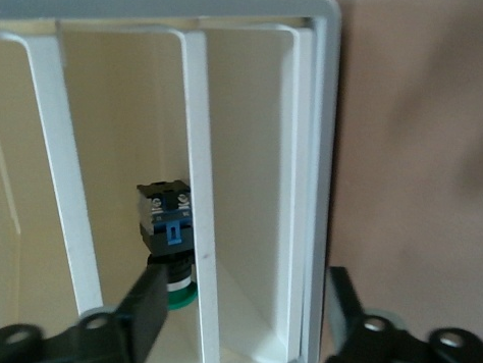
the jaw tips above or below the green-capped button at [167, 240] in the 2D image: below
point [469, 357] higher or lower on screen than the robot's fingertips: lower
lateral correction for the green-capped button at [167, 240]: left
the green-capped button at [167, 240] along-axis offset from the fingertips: 16.5 cm
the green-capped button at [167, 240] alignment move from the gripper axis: left 7.6 cm, then down 3.0 cm
